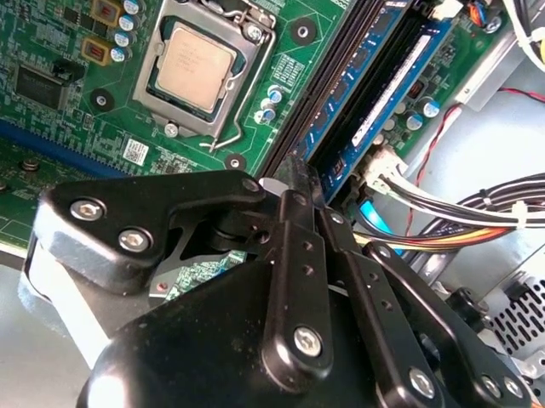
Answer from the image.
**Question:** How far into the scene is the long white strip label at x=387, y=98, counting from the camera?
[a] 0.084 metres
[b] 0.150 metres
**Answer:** [b]

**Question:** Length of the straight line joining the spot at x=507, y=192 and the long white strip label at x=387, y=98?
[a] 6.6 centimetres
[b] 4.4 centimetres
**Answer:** [a]

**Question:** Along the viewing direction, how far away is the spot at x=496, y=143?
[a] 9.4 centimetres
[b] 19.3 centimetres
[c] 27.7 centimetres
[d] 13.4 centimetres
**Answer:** [b]

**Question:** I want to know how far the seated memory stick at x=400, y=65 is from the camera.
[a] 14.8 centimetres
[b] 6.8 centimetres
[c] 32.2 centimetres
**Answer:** [a]

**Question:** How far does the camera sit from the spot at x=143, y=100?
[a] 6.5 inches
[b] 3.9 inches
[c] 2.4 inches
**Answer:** [a]

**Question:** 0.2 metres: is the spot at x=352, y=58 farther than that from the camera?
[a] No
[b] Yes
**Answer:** [a]

